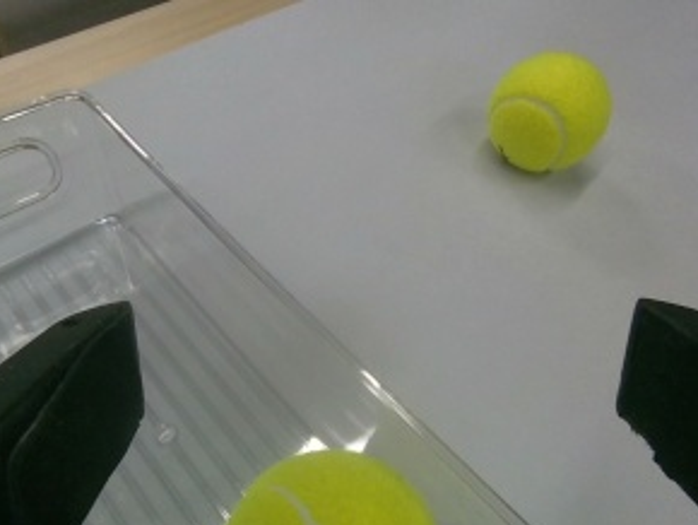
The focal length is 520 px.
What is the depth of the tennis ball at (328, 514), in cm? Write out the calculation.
True span ≈ 5.5 cm
Opposite edges: (232, 514), (429, 514)
Span in pixels = 429 - 232 = 197 px
Distance from the camera = focal length * true span / span in pixels = 520 * 5.5 / 197 = 14.5 cm
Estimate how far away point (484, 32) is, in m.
0.421
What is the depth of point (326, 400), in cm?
22.7
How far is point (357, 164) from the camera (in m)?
0.316
